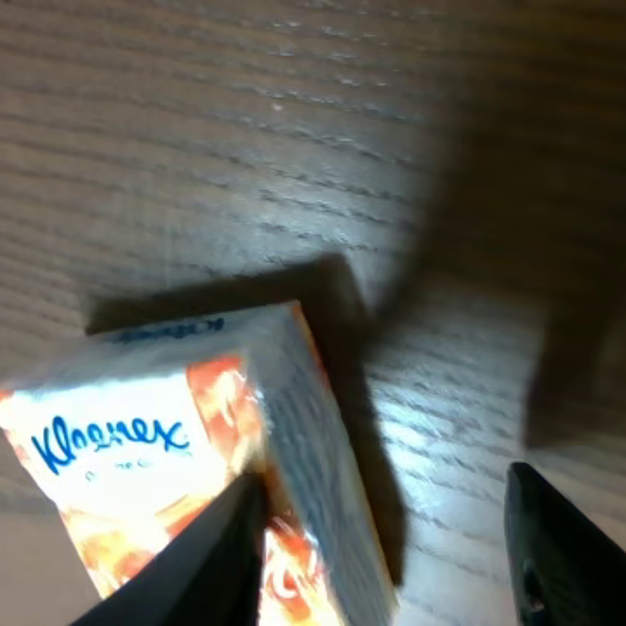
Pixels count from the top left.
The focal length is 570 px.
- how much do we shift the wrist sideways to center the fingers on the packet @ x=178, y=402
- left: 2.8 centimetres
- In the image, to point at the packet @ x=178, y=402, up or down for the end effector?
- up
